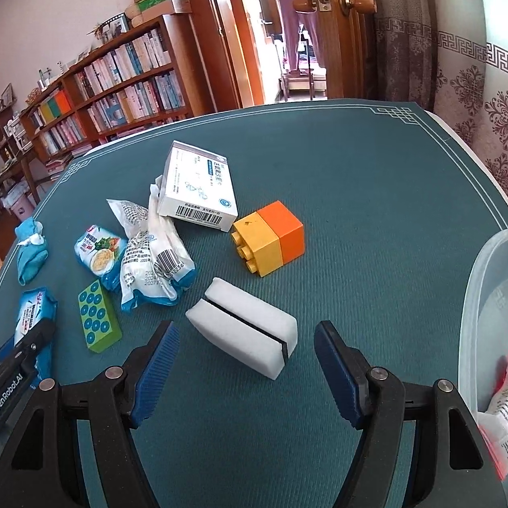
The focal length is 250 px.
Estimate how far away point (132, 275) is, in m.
0.151
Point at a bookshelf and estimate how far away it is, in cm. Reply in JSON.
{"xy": [74, 113], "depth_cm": 113.8}
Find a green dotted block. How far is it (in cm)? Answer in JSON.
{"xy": [100, 325], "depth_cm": 16.2}
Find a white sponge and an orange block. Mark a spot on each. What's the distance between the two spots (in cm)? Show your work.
White sponge: at (241, 323), depth ≈ 11.3 cm
Orange block: at (288, 227), depth ≈ 15.9 cm
Offset across the image ≈ 5.8 cm
Depth offset = 15.9 − 11.3 = 4.6 cm
Straight-line distance = √(offset across the image² + depth offset²) = √(5.8² + 4.6²) = 7.4 cm
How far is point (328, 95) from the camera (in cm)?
42.9
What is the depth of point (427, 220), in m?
0.174
